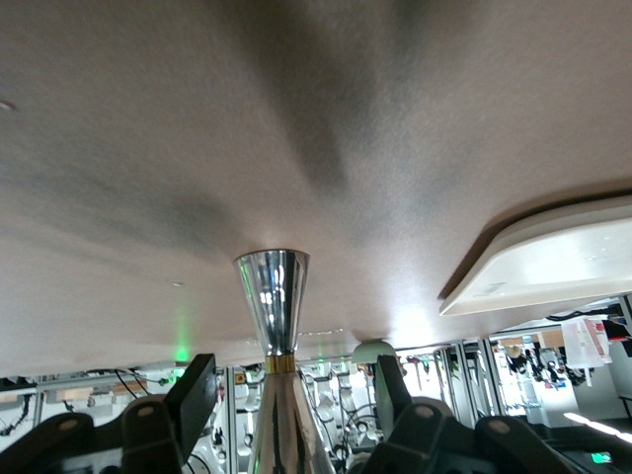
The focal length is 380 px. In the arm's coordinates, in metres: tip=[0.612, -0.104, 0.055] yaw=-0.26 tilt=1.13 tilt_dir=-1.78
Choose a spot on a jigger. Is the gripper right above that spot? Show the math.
Jigger: at (275, 325)
Spot straight below the gripper: (282, 261)
Offset right in the picture ≈ -0.009 m
Offset up in the picture ≈ -0.018 m
Picture right, in the arm's axes = (cos(yaw), sin(yaw)) = (cos(-0.26), sin(-0.26)) = (0.966, -0.257)
Picture up, in the arm's axes = (-sin(yaw), cos(yaw)) = (0.257, 0.966)
Move = offset right × picture right + offset up × picture up = -0.009 × (0.966, -0.257) + (-0.018) × (0.257, 0.966) = (-0.013, -0.015) m
Goal = tip + move = (0.612, -0.104) + (-0.013, -0.015) = (0.599, -0.119) m
Length of the move = √((-0.013)² + (-0.015)²) = 0.01985 m
Lined up (within 0.02 m)? 0.01985 < 0.02, so yes
